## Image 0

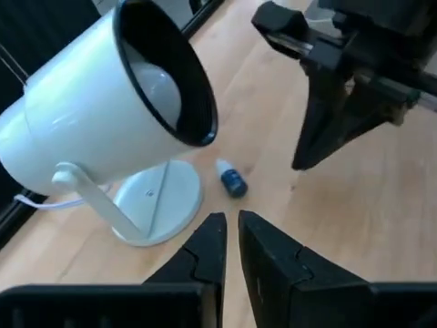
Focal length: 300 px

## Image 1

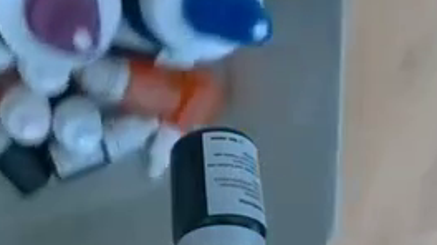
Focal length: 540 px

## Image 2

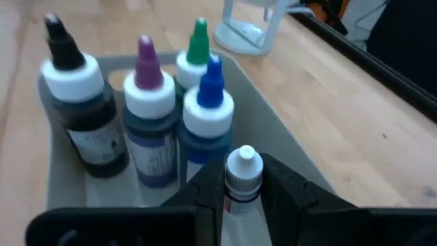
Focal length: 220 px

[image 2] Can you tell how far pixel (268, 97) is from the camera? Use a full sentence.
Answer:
Pixel (268, 97) lies at roughly 28.8 cm from the camera.
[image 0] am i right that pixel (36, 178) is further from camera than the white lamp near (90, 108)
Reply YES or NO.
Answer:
YES
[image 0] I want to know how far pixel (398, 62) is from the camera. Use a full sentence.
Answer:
Pixel (398, 62) has a depth from the camera of 18.0 cm.
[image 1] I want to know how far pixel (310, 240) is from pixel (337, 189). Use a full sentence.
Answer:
Pixel (310, 240) and pixel (337, 189) sit about 3.5 cm from each other.
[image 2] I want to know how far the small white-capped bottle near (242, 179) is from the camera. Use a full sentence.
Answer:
The camera sees the small white-capped bottle near (242, 179) at a depth of 9.0 cm.
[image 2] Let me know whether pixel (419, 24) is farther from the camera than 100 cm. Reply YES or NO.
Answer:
YES
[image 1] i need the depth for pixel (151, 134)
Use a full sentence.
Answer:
The camera is separated from pixel (151, 134) by 24.3 cm.
